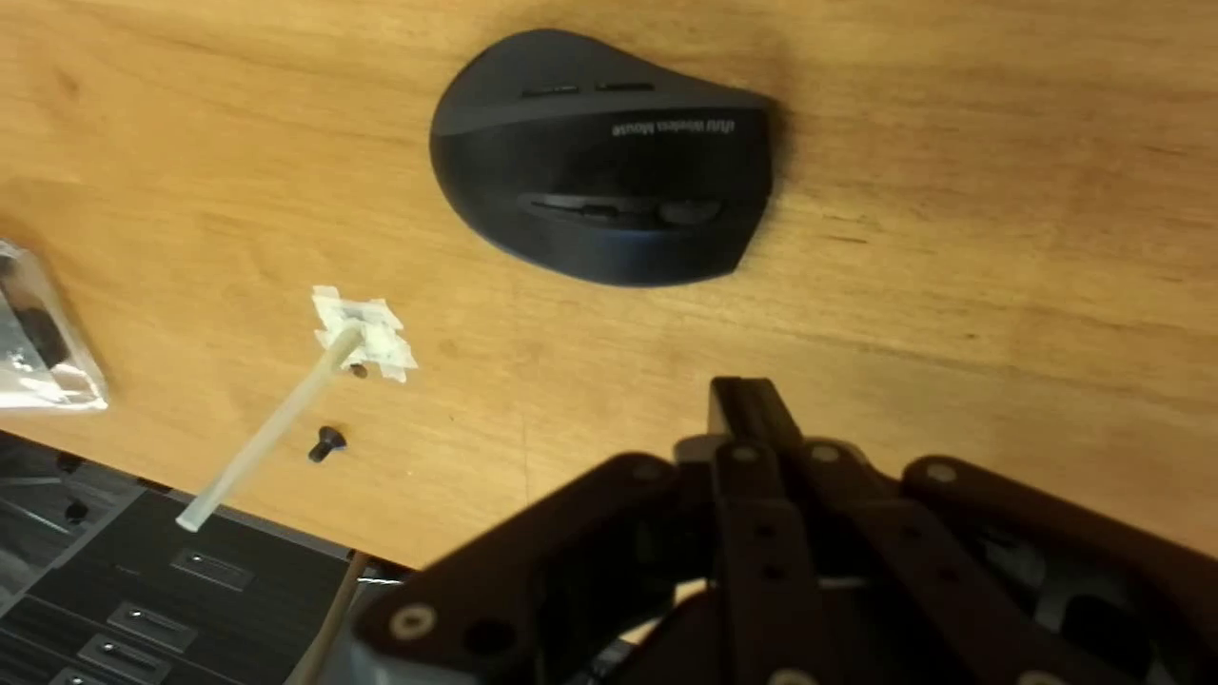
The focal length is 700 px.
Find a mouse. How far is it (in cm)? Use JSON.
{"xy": [610, 163], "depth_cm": 17.4}
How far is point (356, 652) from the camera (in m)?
0.08
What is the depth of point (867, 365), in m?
0.23
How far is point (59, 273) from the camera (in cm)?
35.3
